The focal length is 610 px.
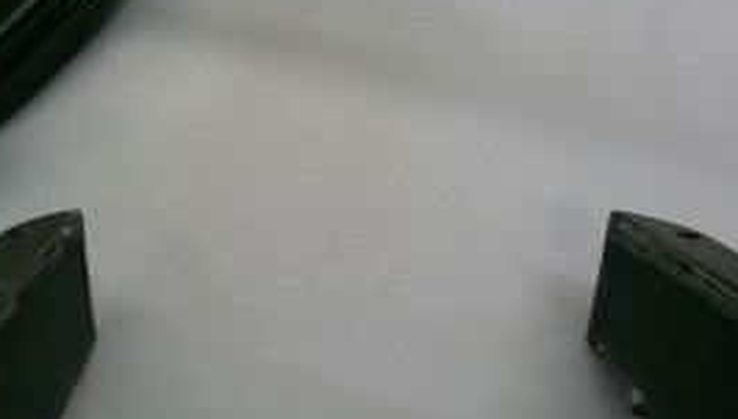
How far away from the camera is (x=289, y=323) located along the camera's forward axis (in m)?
0.105

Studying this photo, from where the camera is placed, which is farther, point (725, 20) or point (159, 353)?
point (725, 20)

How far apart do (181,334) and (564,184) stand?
7.9cm

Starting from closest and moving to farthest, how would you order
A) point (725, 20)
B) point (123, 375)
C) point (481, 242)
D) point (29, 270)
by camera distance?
point (29, 270)
point (123, 375)
point (481, 242)
point (725, 20)

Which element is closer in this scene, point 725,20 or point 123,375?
point 123,375

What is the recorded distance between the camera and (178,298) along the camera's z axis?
0.104m

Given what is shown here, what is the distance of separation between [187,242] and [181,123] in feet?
0.089

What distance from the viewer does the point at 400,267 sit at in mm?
113

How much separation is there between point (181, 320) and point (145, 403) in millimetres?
15

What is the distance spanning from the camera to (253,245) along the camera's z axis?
11.0 centimetres

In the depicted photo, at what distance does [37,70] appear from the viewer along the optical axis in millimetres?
115

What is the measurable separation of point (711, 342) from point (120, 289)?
0.088m

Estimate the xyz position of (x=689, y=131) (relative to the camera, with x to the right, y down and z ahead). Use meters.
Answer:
(0.066, -0.016, 0.136)

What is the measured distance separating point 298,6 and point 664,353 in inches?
4.06

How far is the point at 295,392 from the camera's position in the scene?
9.9cm

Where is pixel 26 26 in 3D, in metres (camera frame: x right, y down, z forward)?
(-0.068, -0.036, 0.111)

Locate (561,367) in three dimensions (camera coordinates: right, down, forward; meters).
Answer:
(0.032, 0.027, 0.108)

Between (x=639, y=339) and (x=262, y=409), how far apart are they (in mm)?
56

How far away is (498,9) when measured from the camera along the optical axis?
0.482 ft

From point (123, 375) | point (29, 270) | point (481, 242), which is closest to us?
point (29, 270)

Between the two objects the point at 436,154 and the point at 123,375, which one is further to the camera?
the point at 436,154

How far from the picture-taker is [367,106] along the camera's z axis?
12.9 cm

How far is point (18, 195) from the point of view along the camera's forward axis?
109 mm
